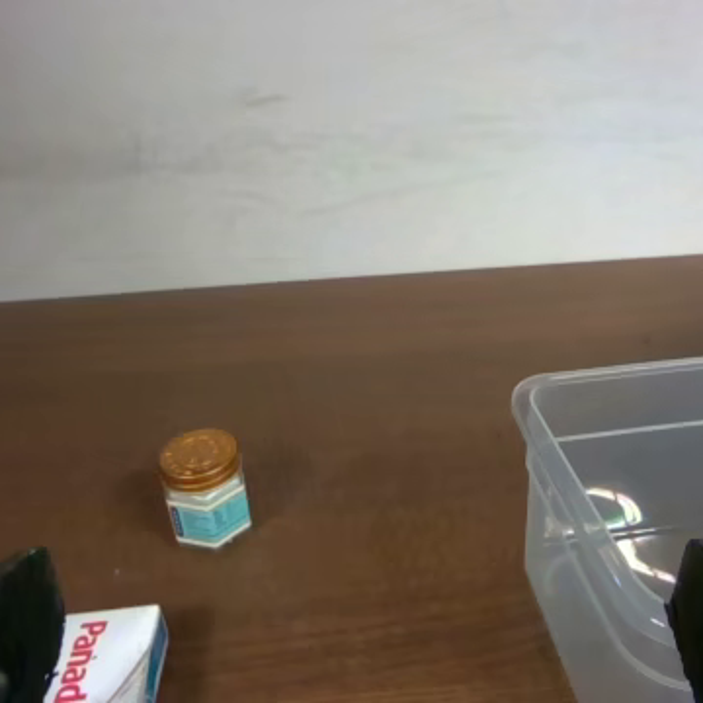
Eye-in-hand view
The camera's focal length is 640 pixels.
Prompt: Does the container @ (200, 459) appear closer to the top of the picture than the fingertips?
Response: Yes.

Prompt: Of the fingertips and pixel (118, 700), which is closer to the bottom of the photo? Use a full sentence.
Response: Pixel (118, 700) is nearer the bottom of the photo than the fingertips.

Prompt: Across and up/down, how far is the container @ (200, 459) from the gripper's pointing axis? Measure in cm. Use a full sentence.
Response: The alignment correction needed for the container @ (200, 459) in the end effector's frame is 8.4 centimeters left and 11.0 centimeters down.

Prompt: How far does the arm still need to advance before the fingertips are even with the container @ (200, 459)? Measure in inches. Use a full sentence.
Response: Ignoring sideways offset, the container @ (200, 459) is ahead of the fingertips along the approach axis by 7.2 inches.

